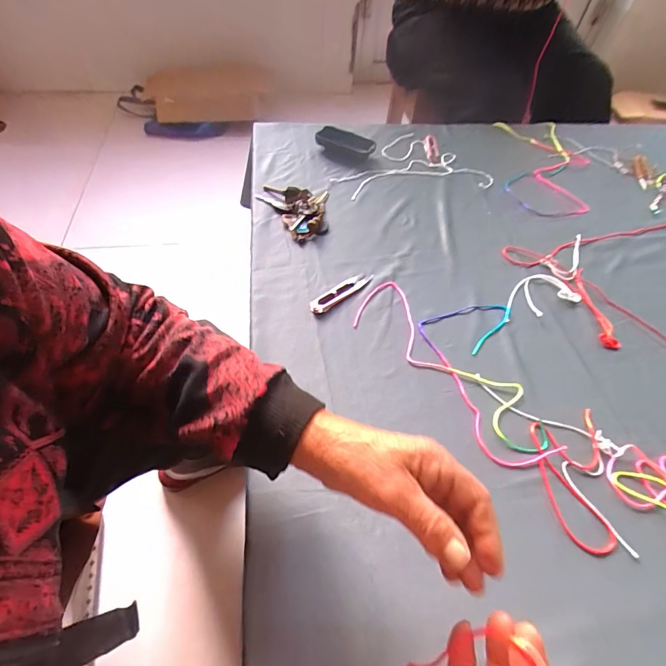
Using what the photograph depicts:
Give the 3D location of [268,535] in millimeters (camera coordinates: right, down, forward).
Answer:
(-60, 189, 355)

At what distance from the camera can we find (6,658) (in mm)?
188

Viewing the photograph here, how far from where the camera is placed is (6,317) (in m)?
0.21

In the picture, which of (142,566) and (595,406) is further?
(142,566)

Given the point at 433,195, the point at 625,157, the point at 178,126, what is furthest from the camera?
the point at 178,126

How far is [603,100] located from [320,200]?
1.03 meters

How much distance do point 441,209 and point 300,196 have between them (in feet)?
0.79

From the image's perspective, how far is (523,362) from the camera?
47.2cm

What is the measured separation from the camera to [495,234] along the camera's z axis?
24.04 inches

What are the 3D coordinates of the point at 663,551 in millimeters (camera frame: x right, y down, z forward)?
(309, 204, 357)

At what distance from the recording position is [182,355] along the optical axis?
0.992ft

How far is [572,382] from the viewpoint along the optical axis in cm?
46.0

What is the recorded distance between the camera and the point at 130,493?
2.473 ft

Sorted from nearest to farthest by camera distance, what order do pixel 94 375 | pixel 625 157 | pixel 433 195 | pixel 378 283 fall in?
pixel 94 375 → pixel 378 283 → pixel 433 195 → pixel 625 157

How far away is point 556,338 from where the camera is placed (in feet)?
1.64

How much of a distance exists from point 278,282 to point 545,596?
440 mm

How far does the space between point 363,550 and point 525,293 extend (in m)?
0.40

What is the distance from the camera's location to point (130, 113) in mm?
1762

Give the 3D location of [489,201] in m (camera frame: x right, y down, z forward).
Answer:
(0.278, -0.233, 0.677)

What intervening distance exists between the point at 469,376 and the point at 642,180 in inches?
25.86

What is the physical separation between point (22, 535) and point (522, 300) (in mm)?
565

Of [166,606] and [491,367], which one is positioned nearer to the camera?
[491,367]

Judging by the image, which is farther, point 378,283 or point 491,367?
point 378,283
